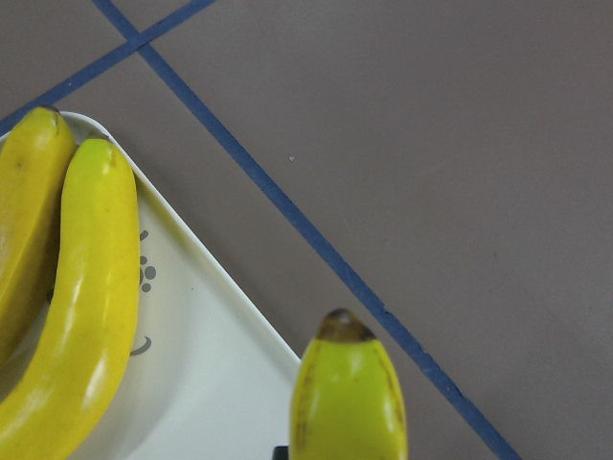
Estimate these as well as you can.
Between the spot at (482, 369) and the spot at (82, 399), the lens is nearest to the spot at (82, 399).
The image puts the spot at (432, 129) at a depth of 30.1 centimeters.
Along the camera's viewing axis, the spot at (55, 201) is 23.8 centimeters out.
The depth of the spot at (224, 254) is 26.7 centimeters.
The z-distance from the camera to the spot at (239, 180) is 27.9 centimeters.
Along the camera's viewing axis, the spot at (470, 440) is 25.4 centimeters out.
